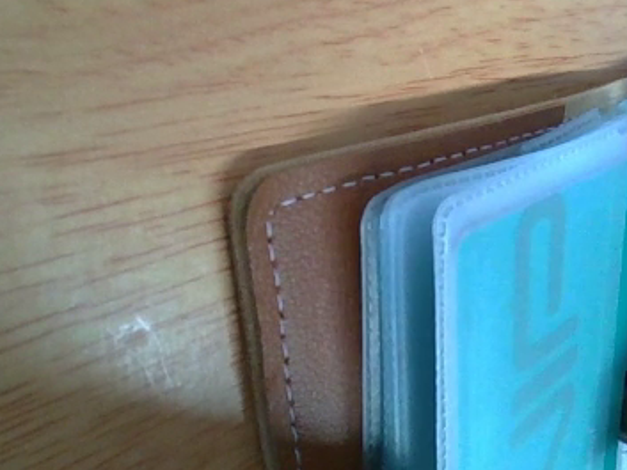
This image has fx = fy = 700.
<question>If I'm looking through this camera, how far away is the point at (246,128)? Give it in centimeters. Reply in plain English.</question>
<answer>Looks like 7.4 cm.</answer>
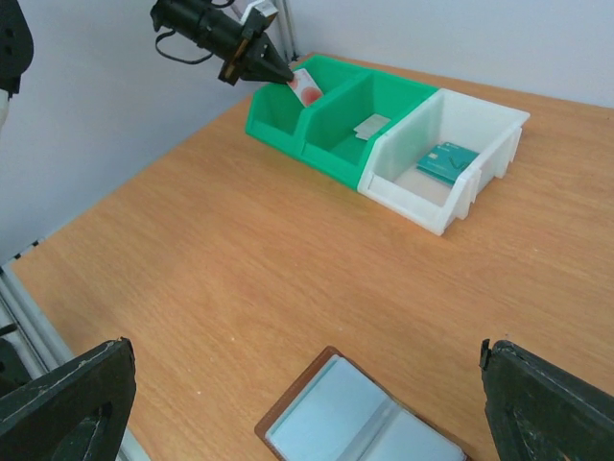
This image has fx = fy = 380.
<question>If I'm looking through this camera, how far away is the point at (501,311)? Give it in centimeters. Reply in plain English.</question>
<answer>Looks like 36.6 cm.</answer>
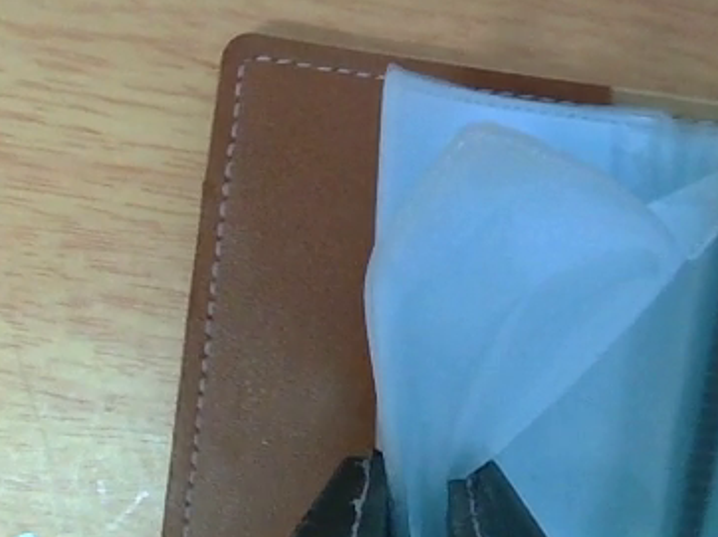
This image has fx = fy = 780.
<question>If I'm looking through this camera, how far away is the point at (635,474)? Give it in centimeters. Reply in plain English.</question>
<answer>Looks like 11.8 cm.</answer>
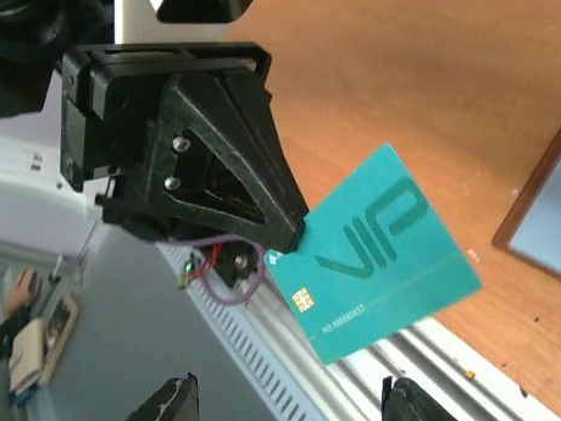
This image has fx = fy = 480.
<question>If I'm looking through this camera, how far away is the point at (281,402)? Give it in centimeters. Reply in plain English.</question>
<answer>Looks like 44.0 cm.</answer>
